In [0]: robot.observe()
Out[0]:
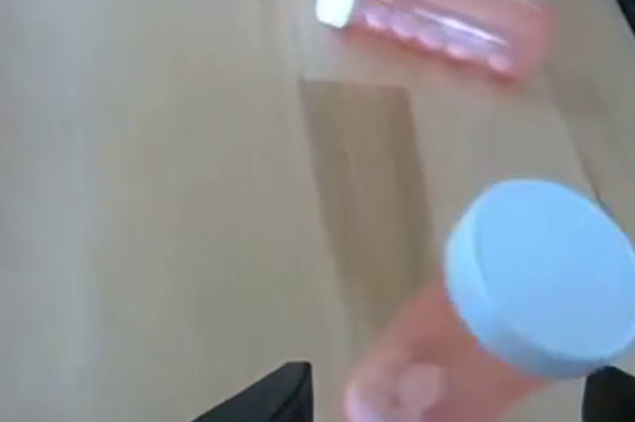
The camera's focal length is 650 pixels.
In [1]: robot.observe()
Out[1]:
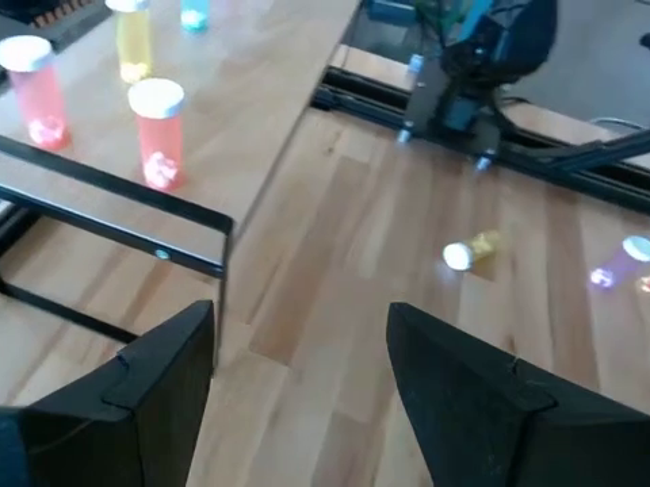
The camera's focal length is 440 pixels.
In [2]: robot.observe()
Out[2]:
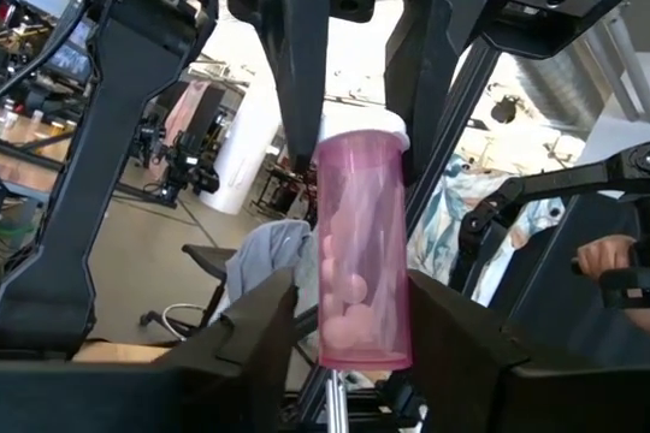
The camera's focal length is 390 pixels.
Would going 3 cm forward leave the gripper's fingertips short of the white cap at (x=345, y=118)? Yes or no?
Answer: No.
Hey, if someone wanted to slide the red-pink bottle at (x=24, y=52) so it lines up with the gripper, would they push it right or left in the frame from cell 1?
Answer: right
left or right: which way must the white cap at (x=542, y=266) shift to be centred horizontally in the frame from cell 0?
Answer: left
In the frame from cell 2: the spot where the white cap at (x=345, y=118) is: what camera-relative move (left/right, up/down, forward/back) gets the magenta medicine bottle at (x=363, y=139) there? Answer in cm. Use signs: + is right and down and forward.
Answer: (-0.5, -0.6, 0.2)
